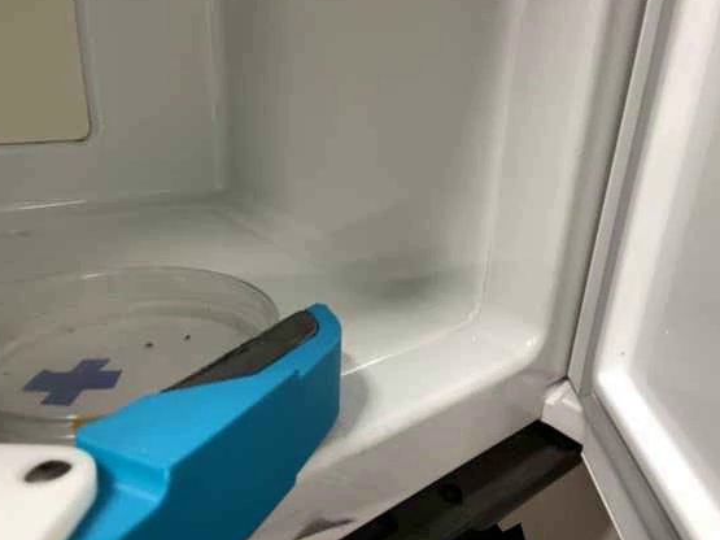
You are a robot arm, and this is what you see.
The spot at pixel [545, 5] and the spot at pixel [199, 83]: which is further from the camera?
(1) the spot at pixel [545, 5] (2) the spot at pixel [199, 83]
2
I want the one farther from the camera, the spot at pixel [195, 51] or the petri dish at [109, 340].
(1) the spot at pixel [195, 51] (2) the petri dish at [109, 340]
1
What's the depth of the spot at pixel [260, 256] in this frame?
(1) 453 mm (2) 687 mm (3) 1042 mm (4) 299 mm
4
